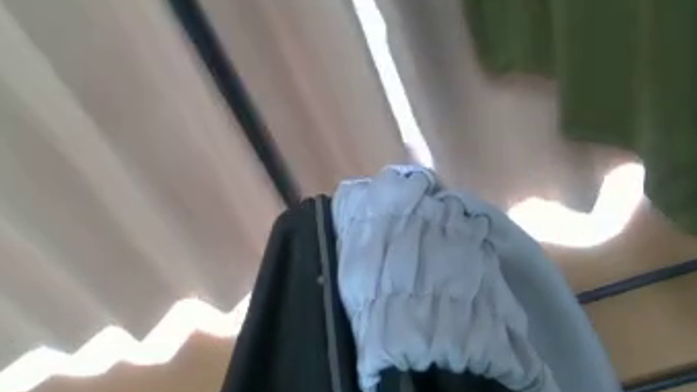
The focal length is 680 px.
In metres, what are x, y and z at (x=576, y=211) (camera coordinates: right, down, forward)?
(0.365, 0.026, 1.127)

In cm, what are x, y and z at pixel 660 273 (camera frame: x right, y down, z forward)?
(46.3, 11.7, 103.9)

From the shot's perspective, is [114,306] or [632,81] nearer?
[632,81]

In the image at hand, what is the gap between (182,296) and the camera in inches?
47.73

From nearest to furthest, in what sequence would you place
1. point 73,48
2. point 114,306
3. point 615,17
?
point 615,17 → point 73,48 → point 114,306

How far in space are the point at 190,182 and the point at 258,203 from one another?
0.362 feet

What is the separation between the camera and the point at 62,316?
1217 millimetres

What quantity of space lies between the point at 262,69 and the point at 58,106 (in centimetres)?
28.6

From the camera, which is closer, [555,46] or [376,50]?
[555,46]

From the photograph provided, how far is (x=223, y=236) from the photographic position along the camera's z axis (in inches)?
43.88

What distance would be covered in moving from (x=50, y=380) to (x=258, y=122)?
1.014 meters

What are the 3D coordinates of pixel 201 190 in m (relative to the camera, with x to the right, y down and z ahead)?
(-0.237, -0.009, 1.046)

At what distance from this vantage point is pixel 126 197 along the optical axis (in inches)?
40.22

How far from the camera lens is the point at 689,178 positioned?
0.624 m

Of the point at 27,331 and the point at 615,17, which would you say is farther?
the point at 27,331

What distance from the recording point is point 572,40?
2.089 ft

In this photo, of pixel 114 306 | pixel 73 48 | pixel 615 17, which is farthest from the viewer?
pixel 114 306

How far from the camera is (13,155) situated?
957 millimetres

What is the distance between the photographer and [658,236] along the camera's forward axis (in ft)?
3.547

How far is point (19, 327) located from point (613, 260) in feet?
3.509

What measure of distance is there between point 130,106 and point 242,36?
0.194 metres

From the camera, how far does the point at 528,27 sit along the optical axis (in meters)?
0.761

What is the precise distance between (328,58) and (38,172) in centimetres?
47.7
